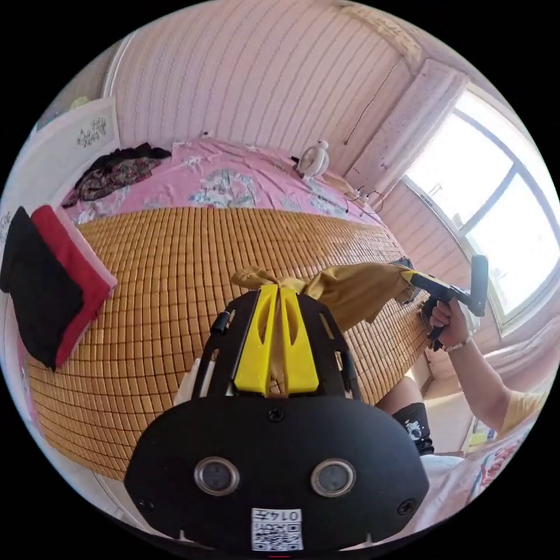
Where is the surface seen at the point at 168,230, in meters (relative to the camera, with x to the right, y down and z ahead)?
(-0.358, -0.171, 0.428)

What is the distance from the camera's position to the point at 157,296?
0.329 meters

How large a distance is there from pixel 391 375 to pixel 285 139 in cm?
184.9

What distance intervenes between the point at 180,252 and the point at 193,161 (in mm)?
717

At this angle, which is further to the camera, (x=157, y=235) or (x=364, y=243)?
(x=364, y=243)

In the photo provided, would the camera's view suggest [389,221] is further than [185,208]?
Yes

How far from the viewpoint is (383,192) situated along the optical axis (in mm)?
1325

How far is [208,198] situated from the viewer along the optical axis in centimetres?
57.7

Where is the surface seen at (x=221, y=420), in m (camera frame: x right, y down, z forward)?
(-0.020, 0.046, 0.042)

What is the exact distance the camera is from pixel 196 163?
0.699 metres

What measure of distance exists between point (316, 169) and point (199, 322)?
104.6cm

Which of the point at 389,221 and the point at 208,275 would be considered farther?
the point at 389,221

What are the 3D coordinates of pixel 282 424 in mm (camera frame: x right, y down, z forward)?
(0, 46, 42)

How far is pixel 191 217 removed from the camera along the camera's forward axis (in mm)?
491

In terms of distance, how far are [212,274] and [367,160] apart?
2035 millimetres

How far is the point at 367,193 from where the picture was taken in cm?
136.7

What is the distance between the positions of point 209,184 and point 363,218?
0.963 m

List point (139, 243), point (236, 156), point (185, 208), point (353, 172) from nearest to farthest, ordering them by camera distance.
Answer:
1. point (139, 243)
2. point (185, 208)
3. point (236, 156)
4. point (353, 172)

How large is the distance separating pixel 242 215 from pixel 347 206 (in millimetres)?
751

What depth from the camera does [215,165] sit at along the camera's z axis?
738mm

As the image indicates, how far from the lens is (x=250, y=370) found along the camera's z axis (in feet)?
0.213

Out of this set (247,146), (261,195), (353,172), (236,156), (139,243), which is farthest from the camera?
(353,172)

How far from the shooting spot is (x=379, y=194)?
134.9 cm
